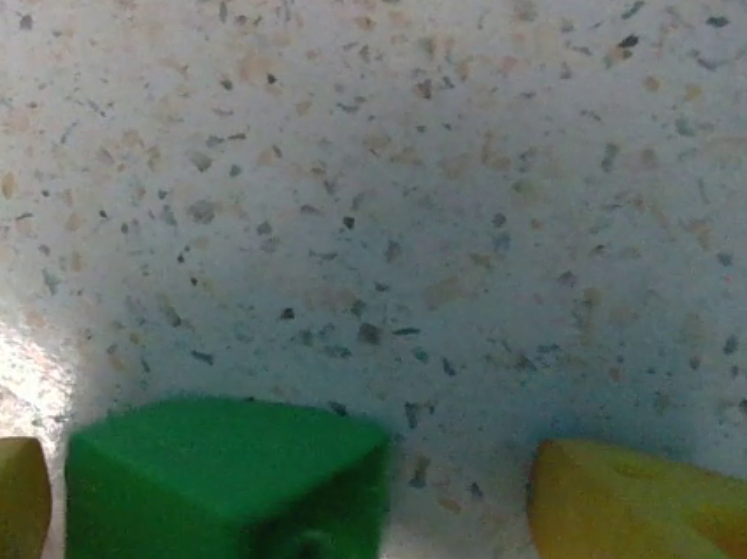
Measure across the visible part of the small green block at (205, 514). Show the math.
Actual size ≈ 4.1 cm
Endpoints: (67, 514), (384, 514)
Size in the image = 384 − 67 = 317 px
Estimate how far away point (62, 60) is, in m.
0.099
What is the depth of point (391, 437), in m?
0.096
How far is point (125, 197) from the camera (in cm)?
9.9
